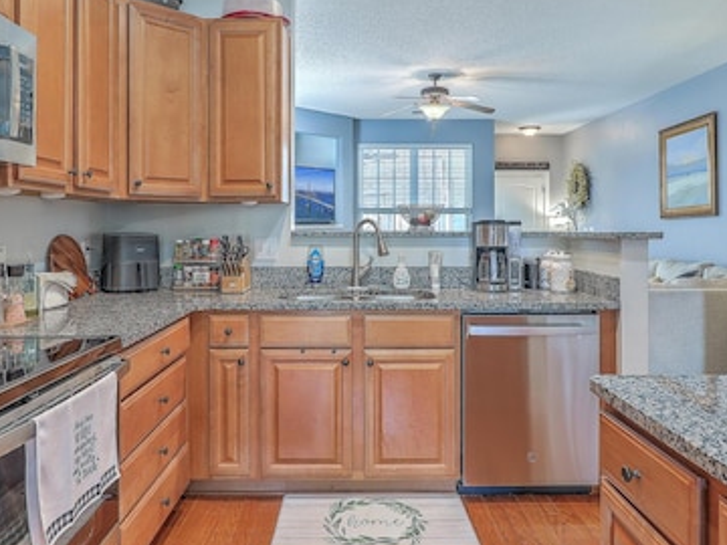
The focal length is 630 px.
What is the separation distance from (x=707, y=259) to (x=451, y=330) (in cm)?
373

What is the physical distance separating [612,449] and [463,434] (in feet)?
4.76

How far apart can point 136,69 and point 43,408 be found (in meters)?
1.80

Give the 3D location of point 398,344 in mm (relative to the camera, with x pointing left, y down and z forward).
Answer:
(-148, 297, 2749)

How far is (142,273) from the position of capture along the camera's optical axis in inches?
120

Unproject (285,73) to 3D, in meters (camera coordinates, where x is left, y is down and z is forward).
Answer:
(0.38, -0.98, 3.00)

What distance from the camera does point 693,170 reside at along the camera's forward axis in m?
5.59

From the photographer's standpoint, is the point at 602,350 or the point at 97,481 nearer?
the point at 97,481

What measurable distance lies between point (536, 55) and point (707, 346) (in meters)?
2.51

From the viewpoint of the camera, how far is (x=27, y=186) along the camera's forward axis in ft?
6.55

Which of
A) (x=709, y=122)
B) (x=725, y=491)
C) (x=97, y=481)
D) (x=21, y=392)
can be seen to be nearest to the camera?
(x=725, y=491)

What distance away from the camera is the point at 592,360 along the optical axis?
2757 millimetres

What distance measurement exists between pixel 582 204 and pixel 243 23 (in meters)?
6.55

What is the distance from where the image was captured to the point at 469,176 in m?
8.52

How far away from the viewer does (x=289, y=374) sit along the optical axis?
2739 mm

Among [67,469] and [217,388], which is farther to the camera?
[217,388]

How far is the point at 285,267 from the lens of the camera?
328cm

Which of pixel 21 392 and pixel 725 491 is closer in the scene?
pixel 725 491

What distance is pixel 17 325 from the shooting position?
6.94 ft

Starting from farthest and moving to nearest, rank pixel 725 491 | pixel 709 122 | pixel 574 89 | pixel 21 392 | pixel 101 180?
pixel 574 89
pixel 709 122
pixel 101 180
pixel 21 392
pixel 725 491

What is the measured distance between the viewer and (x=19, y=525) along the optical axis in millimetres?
1257

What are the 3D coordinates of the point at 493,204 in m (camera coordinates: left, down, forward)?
(-1.81, -0.97, 8.82)

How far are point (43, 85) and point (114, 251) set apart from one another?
1.09 meters
